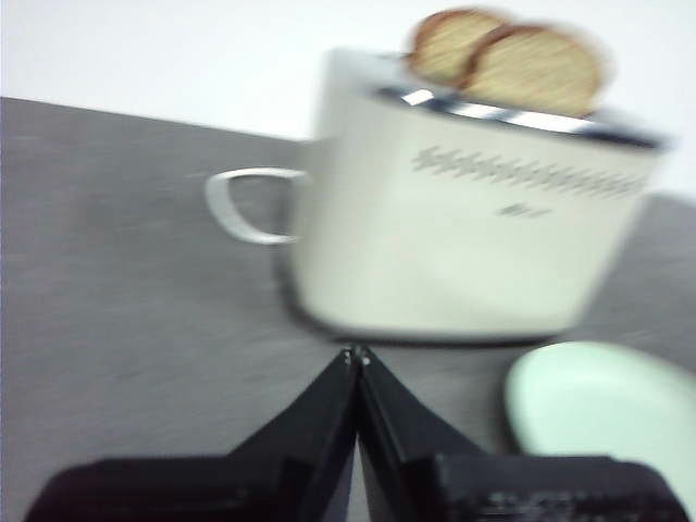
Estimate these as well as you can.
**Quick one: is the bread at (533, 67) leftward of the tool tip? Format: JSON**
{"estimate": false}

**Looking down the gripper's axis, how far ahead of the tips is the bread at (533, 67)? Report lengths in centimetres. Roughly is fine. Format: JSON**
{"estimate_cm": 21}

